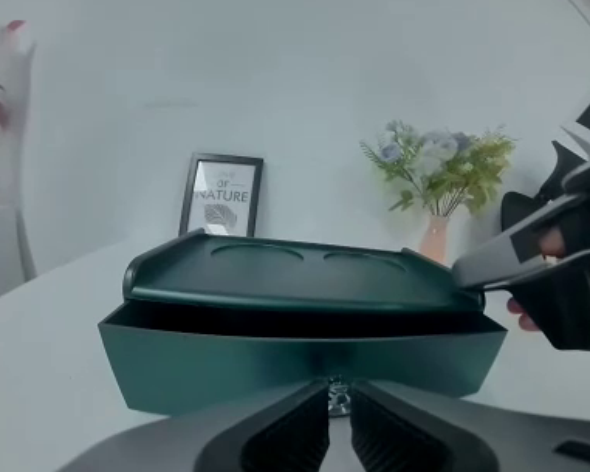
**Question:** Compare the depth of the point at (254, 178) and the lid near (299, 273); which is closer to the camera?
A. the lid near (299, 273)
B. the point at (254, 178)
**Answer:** A. the lid near (299, 273)

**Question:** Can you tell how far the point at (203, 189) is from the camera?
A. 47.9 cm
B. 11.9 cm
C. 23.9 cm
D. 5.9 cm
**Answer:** A. 47.9 cm

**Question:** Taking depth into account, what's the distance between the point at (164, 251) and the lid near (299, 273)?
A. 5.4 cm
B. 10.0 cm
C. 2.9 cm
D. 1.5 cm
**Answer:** B. 10.0 cm

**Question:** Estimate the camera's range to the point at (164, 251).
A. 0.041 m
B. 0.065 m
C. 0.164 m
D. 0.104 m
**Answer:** C. 0.164 m

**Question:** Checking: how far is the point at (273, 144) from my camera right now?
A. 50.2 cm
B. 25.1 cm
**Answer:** A. 50.2 cm

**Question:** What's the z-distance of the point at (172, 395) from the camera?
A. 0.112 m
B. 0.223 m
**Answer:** A. 0.112 m

